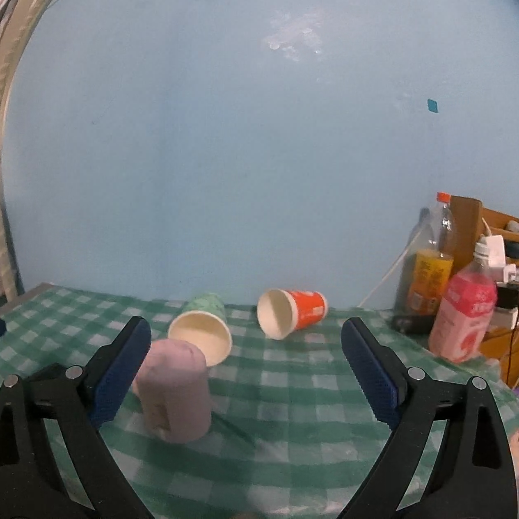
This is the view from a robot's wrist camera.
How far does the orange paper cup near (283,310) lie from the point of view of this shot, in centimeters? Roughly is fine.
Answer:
42 cm
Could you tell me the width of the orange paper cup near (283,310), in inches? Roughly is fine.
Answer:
3 in
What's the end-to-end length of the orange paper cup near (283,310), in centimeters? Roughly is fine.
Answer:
12 cm
